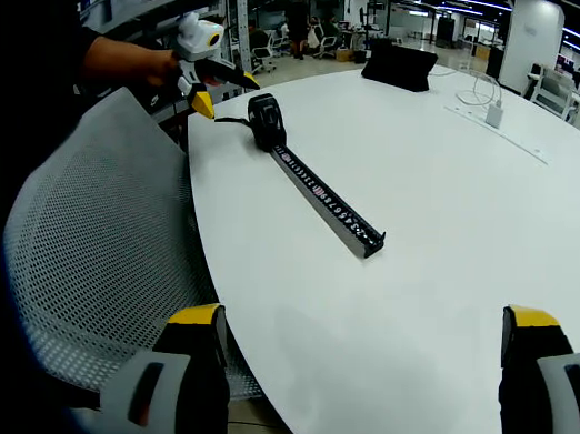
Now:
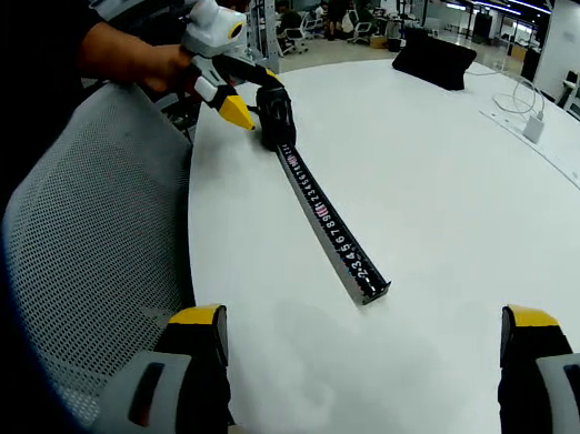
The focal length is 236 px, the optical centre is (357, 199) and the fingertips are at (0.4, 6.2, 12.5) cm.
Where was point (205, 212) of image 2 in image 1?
[209, 211]
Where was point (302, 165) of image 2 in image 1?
[296, 160]
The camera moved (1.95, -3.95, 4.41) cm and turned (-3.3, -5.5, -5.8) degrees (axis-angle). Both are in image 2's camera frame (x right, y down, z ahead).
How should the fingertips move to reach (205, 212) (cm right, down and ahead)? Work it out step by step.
In image 1: (209, 211)
Lens distortion: too large to triangulate
Estimated depth ~ 24.2 cm
Right of the camera ~ -18.3 cm
Down from the camera ~ 1.6 cm
Offset = (right, down, depth) - fingertips = (-18.3, 1.6, 24.2) - (0.4, 6.2, 12.5) = (-18.7, -4.6, 11.7) cm
If I closed now, would that point be between the fingertips? no
